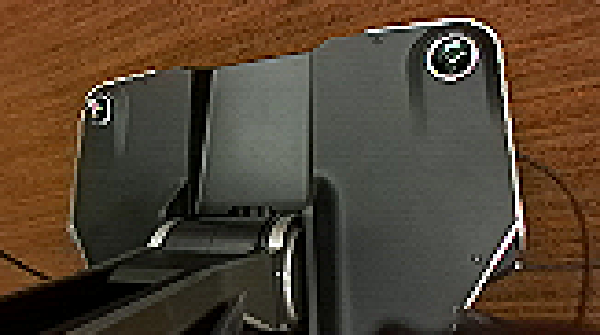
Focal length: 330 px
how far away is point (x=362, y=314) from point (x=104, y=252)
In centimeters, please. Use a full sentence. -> distance from point (x=104, y=252) to point (x=362, y=314) is roughly 40.4 centimeters
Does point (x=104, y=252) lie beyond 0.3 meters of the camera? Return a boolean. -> true
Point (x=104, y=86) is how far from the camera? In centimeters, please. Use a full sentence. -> Point (x=104, y=86) appears at a camera distance of 56.1 centimeters.
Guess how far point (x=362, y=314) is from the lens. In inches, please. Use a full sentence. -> The distance from the camera to point (x=362, y=314) is 15.1 inches.
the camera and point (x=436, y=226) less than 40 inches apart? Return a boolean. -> true
